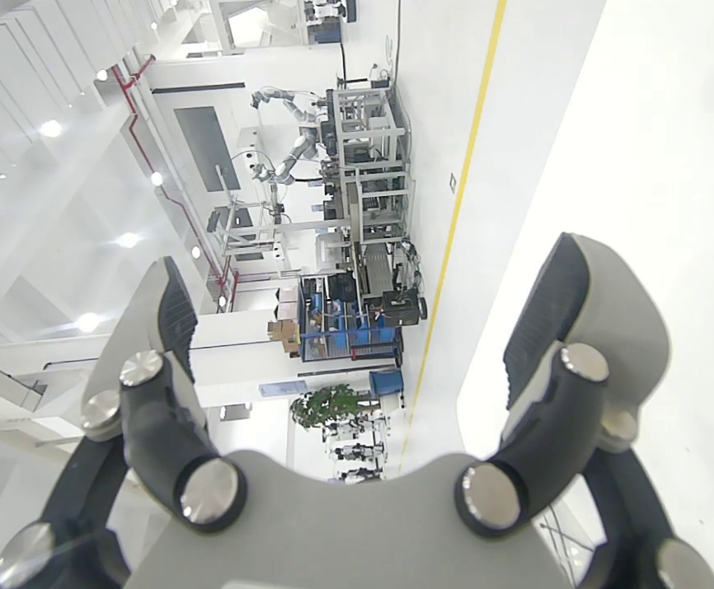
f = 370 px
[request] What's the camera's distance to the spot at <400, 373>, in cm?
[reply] Around 622.4 cm.
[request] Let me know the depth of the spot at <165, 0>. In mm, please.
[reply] Around 4404 mm.
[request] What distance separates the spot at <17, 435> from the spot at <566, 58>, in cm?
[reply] Around 672.3 cm.
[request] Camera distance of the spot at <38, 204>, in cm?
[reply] Around 394.9 cm.
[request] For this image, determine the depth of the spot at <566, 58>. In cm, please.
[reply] Around 125.2 cm.
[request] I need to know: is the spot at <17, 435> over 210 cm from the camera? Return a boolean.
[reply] True
